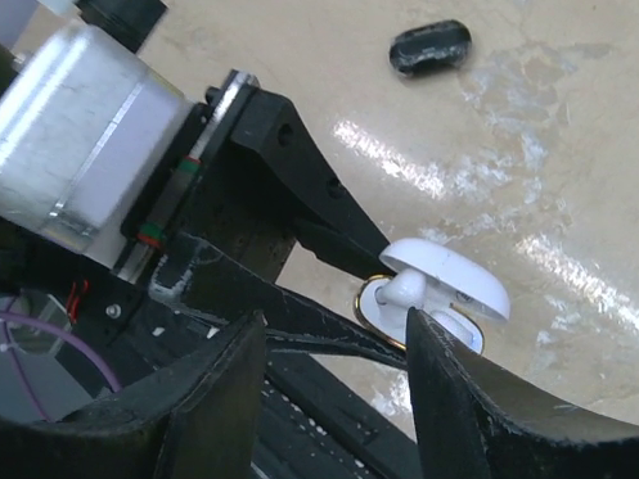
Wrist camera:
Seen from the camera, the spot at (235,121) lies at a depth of 161 mm.
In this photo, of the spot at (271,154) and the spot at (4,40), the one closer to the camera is the spot at (271,154).
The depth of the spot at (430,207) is 411 mm.
